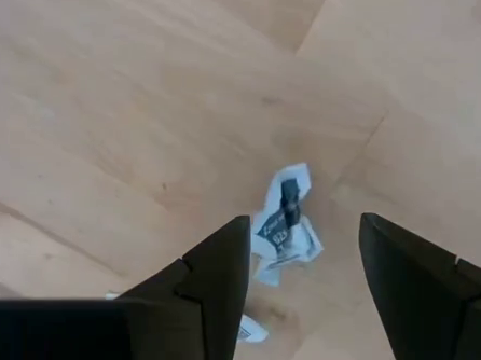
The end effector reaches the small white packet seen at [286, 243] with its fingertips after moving 4 mm left, 32 mm down and 40 mm forward.
